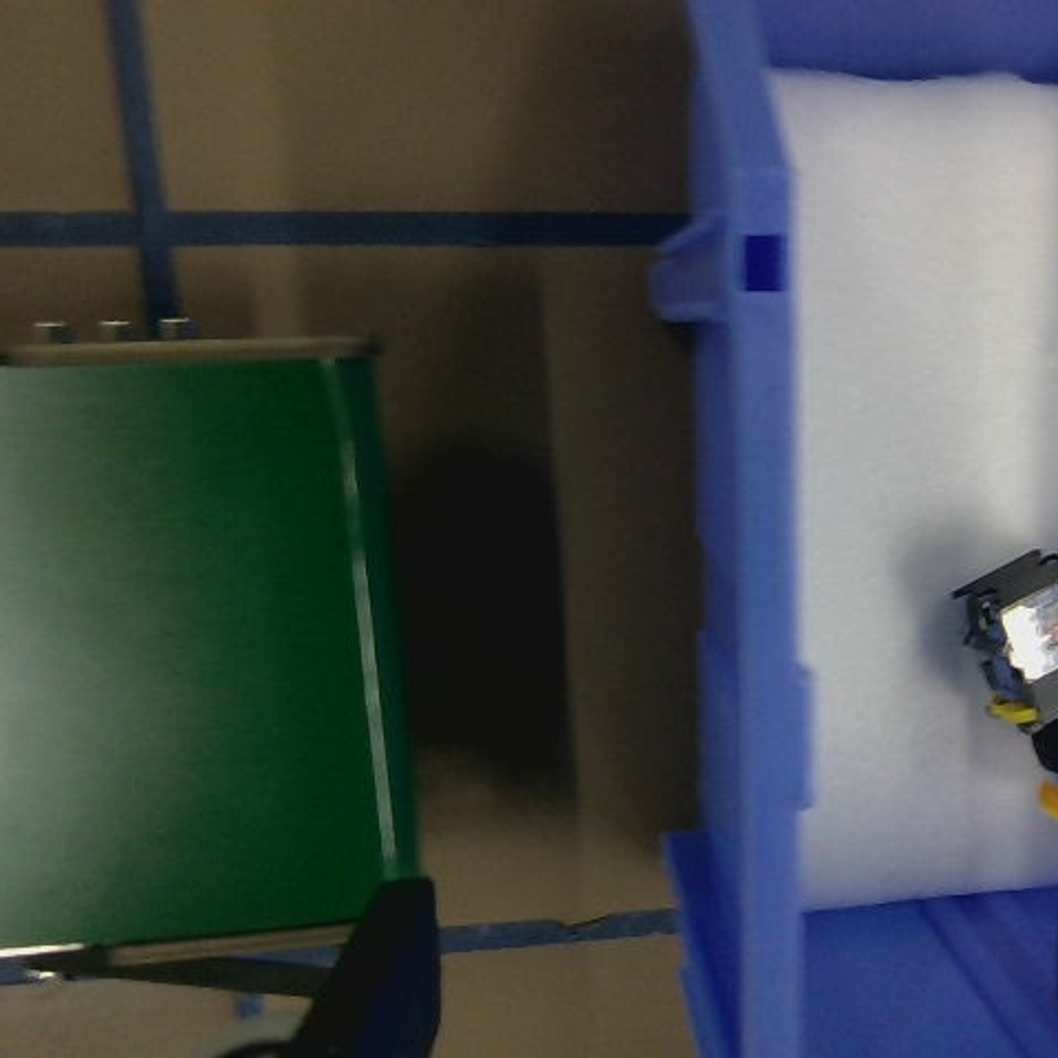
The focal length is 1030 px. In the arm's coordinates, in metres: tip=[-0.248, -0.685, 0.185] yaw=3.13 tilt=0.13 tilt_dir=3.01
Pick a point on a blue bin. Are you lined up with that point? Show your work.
Blue bin: pixel (953, 975)
Where the gripper would land: (629, 633)
Offset right in the image ≈ 0.092 m
Offset up in the image ≈ -0.100 m
Image right, in the arm's axes = (cos(yaw), sin(yaw)) = (cos(3.13), sin(3.13)) = (-1.000, 0.012)
Image up, in the arm's axes = (-sin(yaw), cos(yaw)) = (-0.012, -1.000)
Move = offset right × image right + offset up × image up = 0.092 × (-1.000, 0.012) + (-0.100) × (-0.012, -1.000) = (-0.091, 0.101) m
New position = tip + move = (-0.248, -0.685) + (-0.091, 0.101) = (-0.339, -0.584) m
Length of the move = √((-0.091)² + 0.101²) = 0.136 m
Lined up (within 0.02 m)? 0.136 ≥ 0.02, so no
